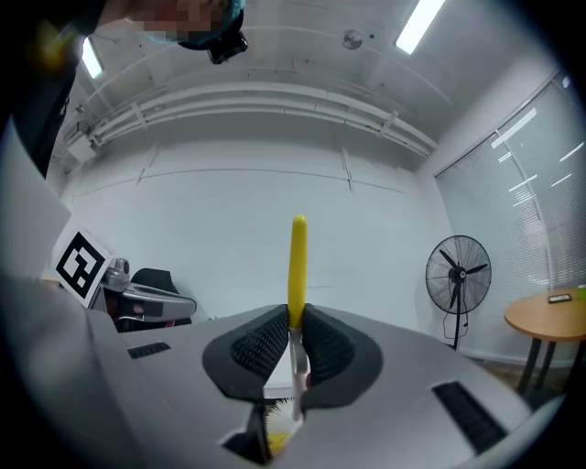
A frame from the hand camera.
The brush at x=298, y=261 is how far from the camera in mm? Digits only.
98
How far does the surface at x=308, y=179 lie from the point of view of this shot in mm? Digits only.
1413
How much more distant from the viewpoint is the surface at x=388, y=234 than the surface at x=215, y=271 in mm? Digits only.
335
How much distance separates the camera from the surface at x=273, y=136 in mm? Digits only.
1580
